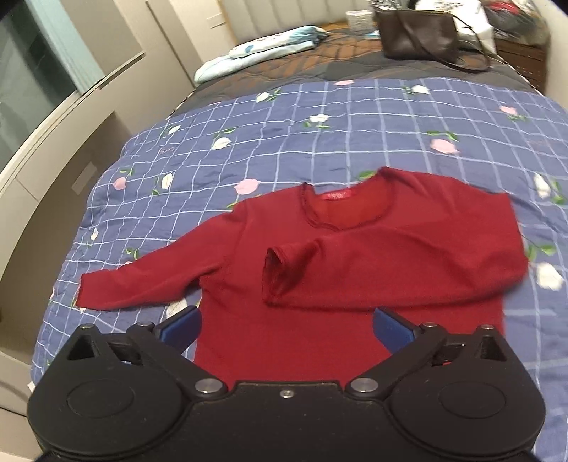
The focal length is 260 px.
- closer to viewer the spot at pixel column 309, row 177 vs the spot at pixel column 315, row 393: the spot at pixel column 315, row 393
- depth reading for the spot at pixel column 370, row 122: 483mm
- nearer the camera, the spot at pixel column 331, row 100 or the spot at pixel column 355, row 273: the spot at pixel column 355, row 273
